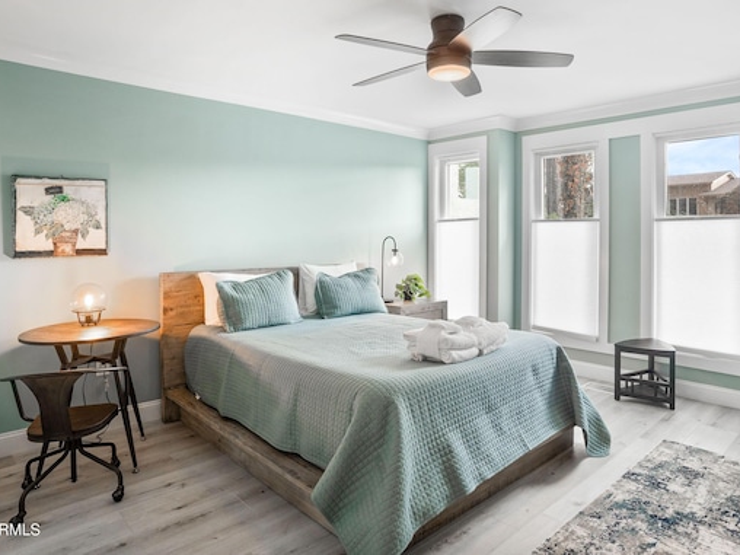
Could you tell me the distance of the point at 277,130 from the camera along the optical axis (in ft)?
15.0

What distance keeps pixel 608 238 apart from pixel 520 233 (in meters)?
0.93

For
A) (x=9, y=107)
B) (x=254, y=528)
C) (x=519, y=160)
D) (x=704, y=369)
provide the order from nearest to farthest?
(x=254, y=528) < (x=9, y=107) < (x=704, y=369) < (x=519, y=160)

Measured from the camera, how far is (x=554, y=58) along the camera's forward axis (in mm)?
2643

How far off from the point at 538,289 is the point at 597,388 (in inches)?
46.4

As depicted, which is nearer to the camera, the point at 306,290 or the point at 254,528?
the point at 254,528

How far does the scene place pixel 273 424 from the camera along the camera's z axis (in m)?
2.80

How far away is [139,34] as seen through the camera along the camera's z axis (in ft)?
10.2

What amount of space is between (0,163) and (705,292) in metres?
5.20

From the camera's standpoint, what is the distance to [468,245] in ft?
18.2

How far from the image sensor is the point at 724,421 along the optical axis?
3619mm

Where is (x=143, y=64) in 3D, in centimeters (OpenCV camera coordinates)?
(-156, -147, 364)

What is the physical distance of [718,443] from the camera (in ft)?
10.7

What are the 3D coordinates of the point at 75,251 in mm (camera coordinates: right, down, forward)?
(-1994, -179, 3608)

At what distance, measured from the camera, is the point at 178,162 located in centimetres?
405

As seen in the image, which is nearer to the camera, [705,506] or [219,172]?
[705,506]

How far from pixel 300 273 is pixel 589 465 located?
271 cm

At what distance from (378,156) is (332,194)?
2.36ft

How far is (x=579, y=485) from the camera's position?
2.75 metres

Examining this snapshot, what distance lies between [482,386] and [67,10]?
9.70 ft

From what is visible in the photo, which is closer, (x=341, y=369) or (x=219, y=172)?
(x=341, y=369)

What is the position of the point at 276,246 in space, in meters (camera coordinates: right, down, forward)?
(-0.83, -0.27, 4.63)

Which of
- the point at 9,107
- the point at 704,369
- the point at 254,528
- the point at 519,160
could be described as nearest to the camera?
the point at 254,528
